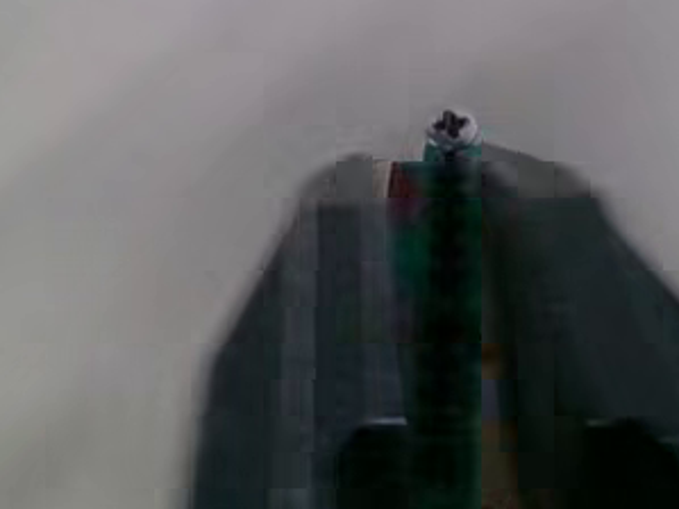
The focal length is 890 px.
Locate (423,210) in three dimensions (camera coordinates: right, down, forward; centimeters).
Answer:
(0.9, -0.5, 9.5)

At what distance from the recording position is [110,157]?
131 mm

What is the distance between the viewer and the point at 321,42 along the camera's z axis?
138 millimetres

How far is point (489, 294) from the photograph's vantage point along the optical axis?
8.8 centimetres

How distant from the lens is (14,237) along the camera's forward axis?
12.6cm

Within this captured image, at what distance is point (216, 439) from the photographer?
6.5 centimetres

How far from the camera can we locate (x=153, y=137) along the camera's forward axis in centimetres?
13.2

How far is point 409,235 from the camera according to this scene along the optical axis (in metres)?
0.094

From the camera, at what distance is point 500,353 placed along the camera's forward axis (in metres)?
0.085

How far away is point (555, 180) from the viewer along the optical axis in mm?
87
